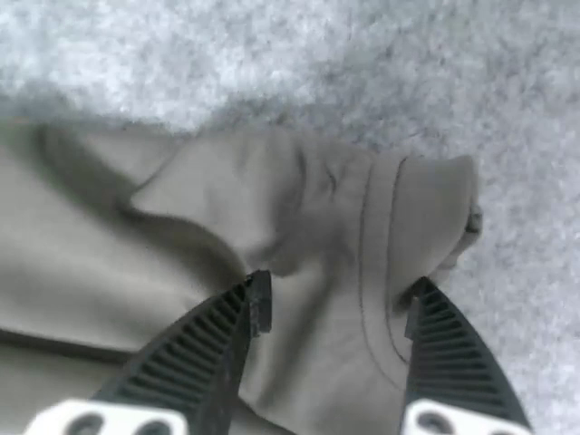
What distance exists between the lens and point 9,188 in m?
0.126

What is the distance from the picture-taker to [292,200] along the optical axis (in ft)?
0.443

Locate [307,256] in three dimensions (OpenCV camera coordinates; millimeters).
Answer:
(3, 13, 140)

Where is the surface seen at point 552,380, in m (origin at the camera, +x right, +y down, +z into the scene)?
(0.110, 0.071, 0.178)

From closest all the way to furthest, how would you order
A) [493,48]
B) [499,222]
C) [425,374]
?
[425,374]
[493,48]
[499,222]

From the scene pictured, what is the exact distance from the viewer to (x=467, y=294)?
6.35 inches

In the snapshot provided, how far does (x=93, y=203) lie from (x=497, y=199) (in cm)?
13.6

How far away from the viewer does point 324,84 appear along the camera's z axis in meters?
0.130

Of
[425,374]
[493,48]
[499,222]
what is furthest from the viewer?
[499,222]

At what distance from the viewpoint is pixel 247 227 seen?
136 mm

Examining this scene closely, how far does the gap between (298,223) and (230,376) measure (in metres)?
0.056

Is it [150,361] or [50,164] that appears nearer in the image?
[150,361]

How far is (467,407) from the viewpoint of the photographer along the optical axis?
0.256 feet

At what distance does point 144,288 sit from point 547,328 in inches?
6.20

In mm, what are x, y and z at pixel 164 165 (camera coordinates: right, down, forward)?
(-44, -17, 132)

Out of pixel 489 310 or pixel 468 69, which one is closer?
pixel 468 69

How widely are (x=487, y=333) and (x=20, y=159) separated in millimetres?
181

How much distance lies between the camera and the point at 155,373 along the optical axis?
0.086 metres

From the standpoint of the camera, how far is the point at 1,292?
13.4 cm

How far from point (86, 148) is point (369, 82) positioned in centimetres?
9.2

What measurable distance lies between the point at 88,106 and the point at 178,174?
0.123 feet

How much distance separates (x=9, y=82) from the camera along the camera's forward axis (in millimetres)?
132

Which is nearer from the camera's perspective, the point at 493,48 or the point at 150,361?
the point at 150,361
